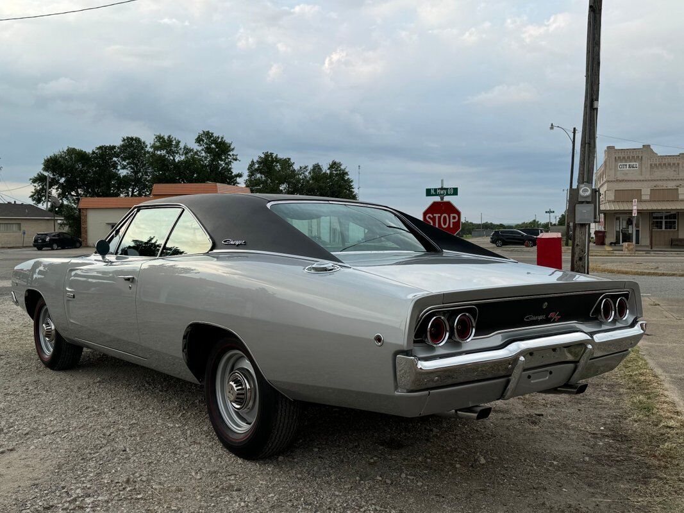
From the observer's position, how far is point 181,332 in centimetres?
369

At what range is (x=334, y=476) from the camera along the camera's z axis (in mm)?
3258

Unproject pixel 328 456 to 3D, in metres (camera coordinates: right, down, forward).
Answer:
(-0.08, 1.13, 3.54)

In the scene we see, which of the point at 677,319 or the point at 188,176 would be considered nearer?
the point at 677,319

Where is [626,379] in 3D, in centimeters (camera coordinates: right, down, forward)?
(236, 102, 519)

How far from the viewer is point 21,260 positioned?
89.4 feet

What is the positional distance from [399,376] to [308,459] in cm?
115

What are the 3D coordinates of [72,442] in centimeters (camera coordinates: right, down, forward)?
(-161, 112, 375)

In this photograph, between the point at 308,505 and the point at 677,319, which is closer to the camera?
the point at 308,505

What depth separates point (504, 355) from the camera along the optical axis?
281 cm

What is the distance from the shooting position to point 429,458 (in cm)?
353

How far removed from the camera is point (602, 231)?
4259 cm

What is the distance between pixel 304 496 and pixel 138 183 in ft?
256

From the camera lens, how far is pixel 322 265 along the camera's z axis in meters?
3.15

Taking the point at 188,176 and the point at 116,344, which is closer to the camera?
the point at 116,344

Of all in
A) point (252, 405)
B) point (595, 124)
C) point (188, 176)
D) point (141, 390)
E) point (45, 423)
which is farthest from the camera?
point (188, 176)

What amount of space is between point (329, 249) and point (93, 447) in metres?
1.80

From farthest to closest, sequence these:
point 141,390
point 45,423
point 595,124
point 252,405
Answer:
point 595,124
point 141,390
point 45,423
point 252,405

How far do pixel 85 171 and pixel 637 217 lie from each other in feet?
196

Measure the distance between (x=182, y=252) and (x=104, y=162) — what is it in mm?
76359

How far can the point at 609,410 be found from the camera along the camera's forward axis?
4.44 meters

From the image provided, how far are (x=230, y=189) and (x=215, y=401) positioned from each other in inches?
1599

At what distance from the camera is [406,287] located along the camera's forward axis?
2.75m
